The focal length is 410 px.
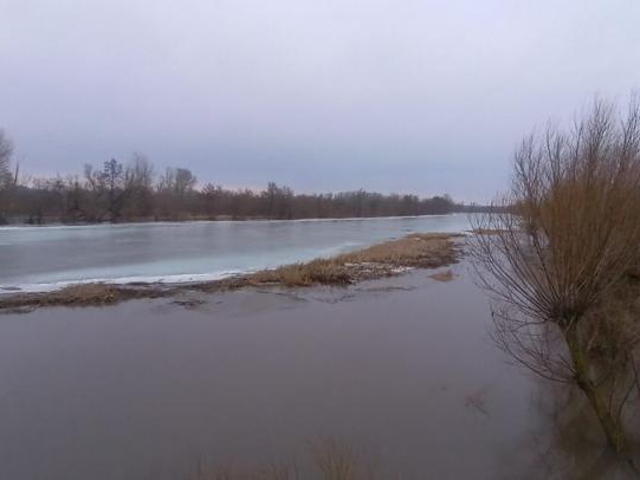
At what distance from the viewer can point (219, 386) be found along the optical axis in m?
7.80

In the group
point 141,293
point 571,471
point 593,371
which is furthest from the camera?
point 141,293

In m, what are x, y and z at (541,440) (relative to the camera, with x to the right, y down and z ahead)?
(3.33, 3.02, 6.00)

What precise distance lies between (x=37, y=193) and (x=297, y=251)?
56506mm

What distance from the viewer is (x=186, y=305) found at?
13.7 m

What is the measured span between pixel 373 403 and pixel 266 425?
1897 millimetres

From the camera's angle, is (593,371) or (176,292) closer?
(593,371)

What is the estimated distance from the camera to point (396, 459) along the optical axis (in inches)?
222

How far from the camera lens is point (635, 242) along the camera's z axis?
4.27 meters

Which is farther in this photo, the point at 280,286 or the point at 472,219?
the point at 280,286

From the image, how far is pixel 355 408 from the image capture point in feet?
22.9

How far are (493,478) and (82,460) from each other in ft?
17.8

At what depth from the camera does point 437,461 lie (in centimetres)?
558

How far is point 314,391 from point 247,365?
180cm

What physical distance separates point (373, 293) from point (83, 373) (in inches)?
408

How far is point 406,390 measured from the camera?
767cm

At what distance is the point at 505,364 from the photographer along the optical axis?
28.5ft

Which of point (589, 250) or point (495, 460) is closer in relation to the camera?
point (589, 250)

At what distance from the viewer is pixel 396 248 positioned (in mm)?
30214

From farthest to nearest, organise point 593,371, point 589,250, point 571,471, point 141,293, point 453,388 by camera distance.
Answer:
point 141,293 → point 453,388 → point 593,371 → point 571,471 → point 589,250

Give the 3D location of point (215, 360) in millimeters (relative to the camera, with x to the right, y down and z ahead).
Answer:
(-2233, 2601, 9025)

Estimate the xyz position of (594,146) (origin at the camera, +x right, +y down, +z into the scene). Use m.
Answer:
(3.37, -1.15, 4.86)

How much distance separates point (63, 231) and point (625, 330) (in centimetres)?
5714
